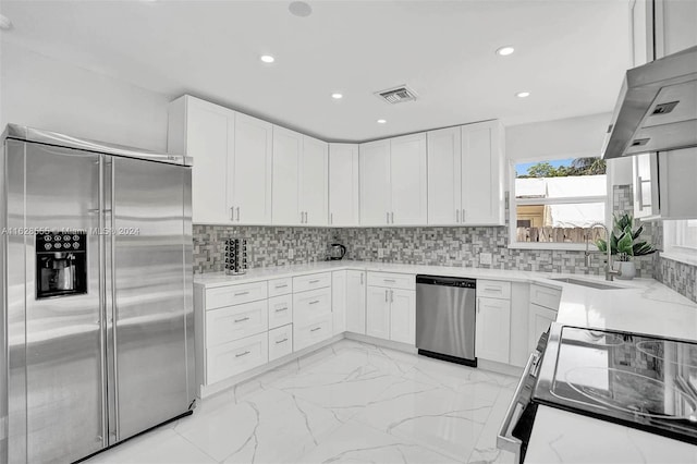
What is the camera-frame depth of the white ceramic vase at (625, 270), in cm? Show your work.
Opposite edges: (613, 269), (635, 269)
Actual size across the line of sight ≈ 19.3 cm
Apparent size = 635 - 613 = 22 px
Focal length ≈ 340 px
Depth = focal length · actual size / apparent size = 340 · 19.3 / 22 = 298.3 cm
